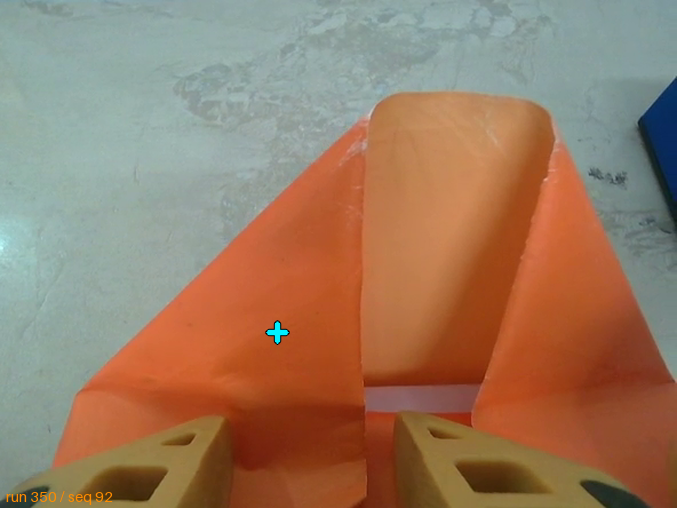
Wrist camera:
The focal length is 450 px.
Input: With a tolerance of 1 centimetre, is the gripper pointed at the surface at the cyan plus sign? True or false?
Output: False.
